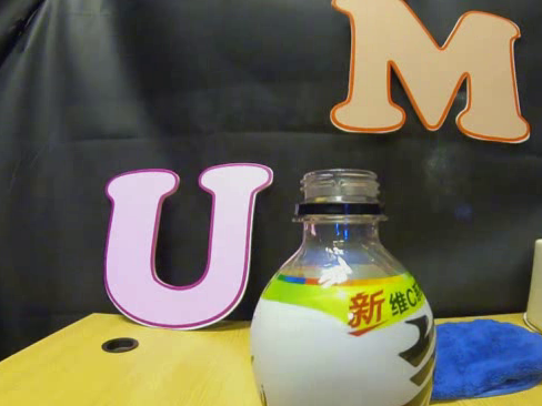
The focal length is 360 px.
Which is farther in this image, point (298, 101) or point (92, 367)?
point (298, 101)

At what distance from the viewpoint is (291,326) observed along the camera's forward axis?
8.7cm

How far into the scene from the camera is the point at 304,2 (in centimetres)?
55.5

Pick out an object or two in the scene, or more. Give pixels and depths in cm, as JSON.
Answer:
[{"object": "blue towel", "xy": [495, 356], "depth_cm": 26.3}]

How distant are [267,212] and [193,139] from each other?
0.593 feet

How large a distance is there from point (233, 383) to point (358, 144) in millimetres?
417

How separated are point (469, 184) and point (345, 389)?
0.54 metres

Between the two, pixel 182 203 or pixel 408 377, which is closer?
pixel 408 377

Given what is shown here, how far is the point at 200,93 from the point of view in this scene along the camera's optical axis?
56.1 cm

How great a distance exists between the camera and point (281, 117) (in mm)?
548

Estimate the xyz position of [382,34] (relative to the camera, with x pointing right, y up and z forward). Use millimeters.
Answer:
(170, 342, 536)

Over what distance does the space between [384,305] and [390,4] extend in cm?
66.5

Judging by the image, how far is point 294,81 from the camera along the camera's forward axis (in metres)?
0.55

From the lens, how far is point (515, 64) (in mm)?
513

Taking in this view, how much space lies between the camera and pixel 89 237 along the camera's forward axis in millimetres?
565

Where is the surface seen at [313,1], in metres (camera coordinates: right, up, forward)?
(0.050, 0.425, 0.554)

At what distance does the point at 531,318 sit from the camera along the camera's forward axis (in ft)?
1.35

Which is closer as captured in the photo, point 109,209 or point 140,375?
point 140,375
